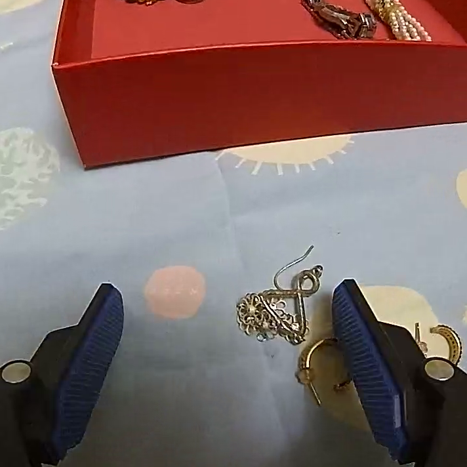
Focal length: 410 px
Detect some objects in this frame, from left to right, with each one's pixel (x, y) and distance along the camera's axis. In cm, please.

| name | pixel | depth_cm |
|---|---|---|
| gold hoop earring | [304, 372] | 11.2 |
| gold hoop earring | [452, 338] | 11.9 |

